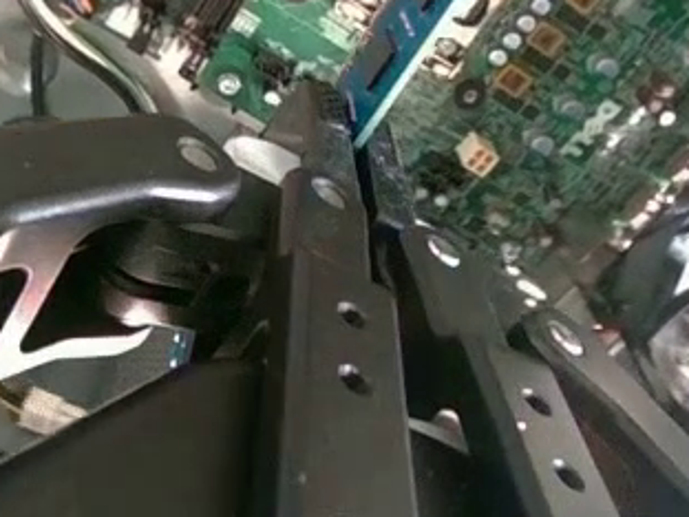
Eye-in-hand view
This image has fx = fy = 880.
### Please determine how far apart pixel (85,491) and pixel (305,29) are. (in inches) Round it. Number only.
10

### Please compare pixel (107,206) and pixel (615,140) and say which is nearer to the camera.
pixel (107,206)

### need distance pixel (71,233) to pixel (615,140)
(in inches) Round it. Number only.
11

